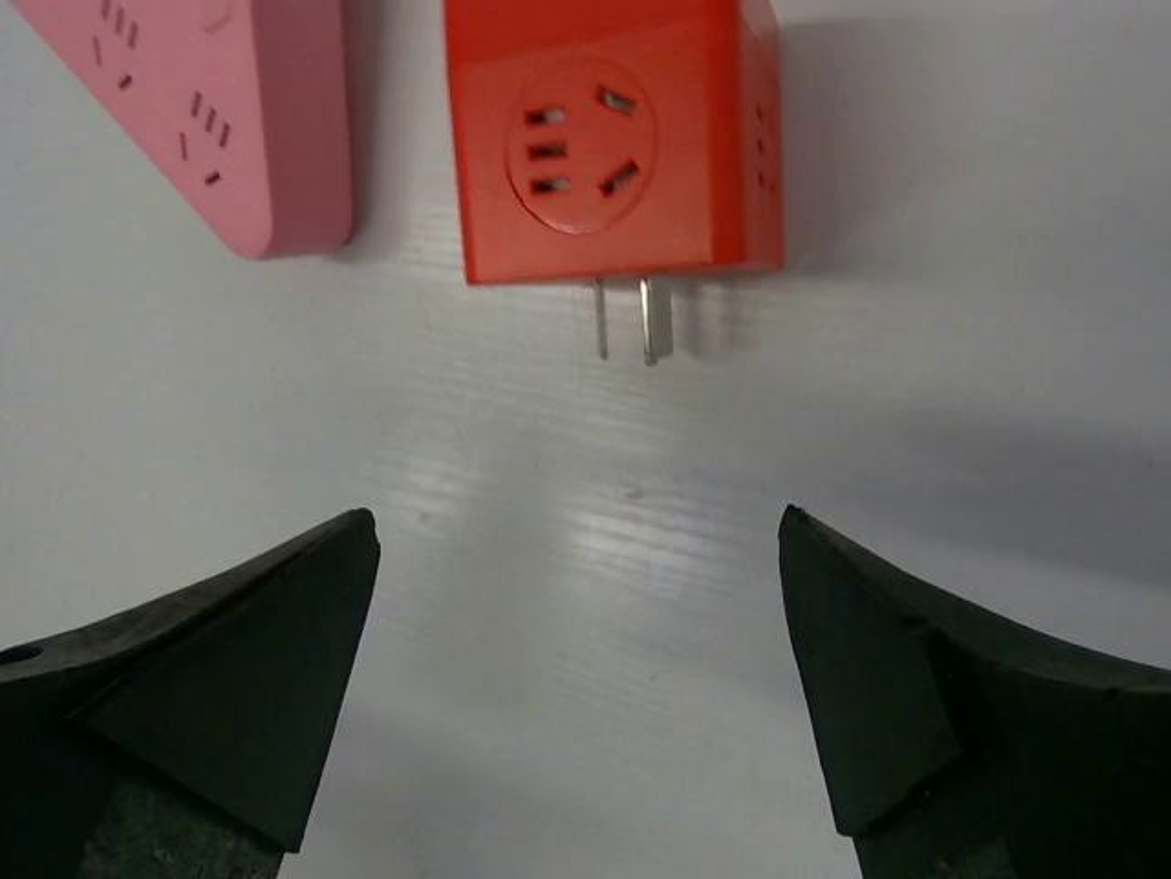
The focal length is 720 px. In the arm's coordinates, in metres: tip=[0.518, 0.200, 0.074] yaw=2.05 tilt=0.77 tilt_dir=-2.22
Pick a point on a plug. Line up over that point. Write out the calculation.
Plug: at (615, 123)
Where the gripper would land: (662, 466)
Gap right in the image ~ 0.011 m (measured parallel to the ground, though from here the point appears left of the landing spot)
Gap up in the image ~ 0.076 m
Image right, in the arm's axes = (cos(yaw), sin(yaw)) = (cos(2.05), sin(2.05)) = (-0.461, 0.887)
Image up, in the arm's axes = (-sin(yaw), cos(yaw)) = (-0.887, -0.461)
Move = gap right * image right + gap up * image up = 0.011 * (-0.461, 0.887) + 0.076 * (-0.887, -0.461) = (-0.072, -0.025) m
New position = tip + move = (0.518, 0.200) + (-0.072, -0.025) = (0.446, 0.175) m
Distance to move = sqrt((-0.072)**2 + (-0.025)**2) = 0.076 m
Lined up before moving (within 0.02 m)? 0.076 >= 0.02, so no
